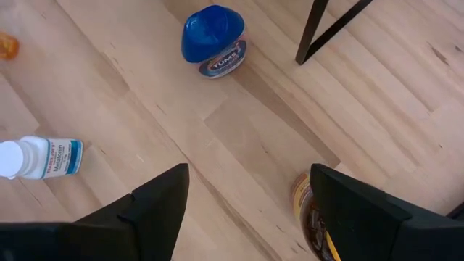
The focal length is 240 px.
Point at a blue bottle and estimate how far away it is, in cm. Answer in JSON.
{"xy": [213, 37], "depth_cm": 22.2}
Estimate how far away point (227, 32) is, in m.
0.223
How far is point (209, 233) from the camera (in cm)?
29.8
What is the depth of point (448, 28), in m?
0.274
